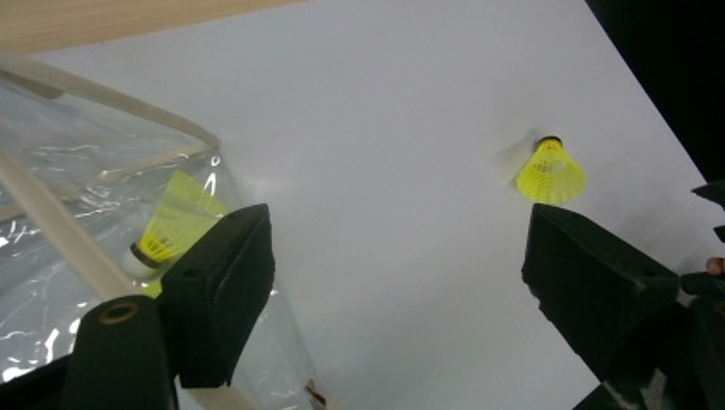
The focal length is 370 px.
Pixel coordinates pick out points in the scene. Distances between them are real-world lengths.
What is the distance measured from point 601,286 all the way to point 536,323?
1.129 feet

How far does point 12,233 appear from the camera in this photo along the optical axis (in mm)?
272

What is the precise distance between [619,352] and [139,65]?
39.2cm

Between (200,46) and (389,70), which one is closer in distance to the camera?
(200,46)

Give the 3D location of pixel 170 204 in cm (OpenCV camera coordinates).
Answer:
(-14.4, -0.1, 27.5)

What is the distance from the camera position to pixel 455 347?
1.127 feet

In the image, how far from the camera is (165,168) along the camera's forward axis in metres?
0.31

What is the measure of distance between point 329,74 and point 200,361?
358 mm

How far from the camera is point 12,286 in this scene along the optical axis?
26.5 cm

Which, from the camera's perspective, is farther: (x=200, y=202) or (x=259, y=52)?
(x=259, y=52)

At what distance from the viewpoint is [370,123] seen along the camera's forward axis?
381mm

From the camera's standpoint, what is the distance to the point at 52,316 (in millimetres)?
266

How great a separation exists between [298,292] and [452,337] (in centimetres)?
14.9

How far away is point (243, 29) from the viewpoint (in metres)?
0.37

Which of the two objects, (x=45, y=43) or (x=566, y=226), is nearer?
(x=566, y=226)

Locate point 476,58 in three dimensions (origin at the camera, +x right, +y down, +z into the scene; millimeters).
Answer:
(137, -177, 446)

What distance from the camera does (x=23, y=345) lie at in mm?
258
